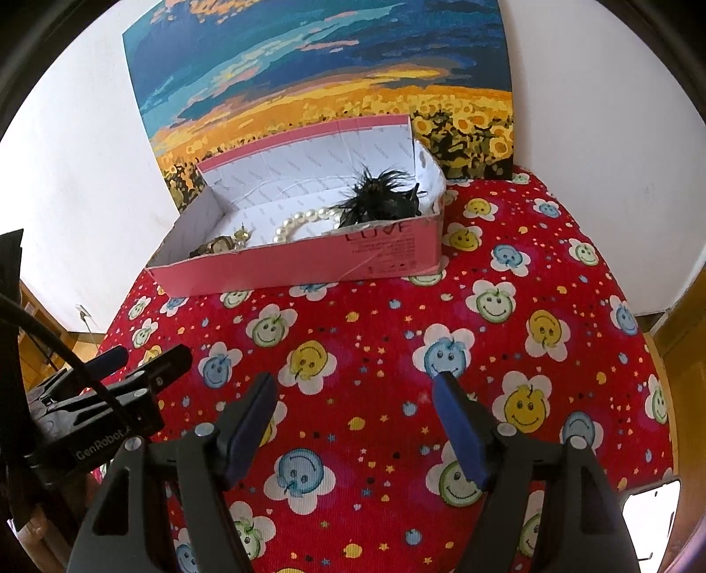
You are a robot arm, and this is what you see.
Query: Which is nearer to the camera, would you say: point (214, 120) or point (396, 434)?
Options: point (214, 120) | point (396, 434)
Result: point (396, 434)
Query: What distance is point (174, 268) from the camera at?
Options: 206 mm | 434 mm
Result: 206 mm
Query: Tell which is farther away: point (293, 161) or point (326, 266).
Options: point (326, 266) | point (293, 161)
Result: point (293, 161)
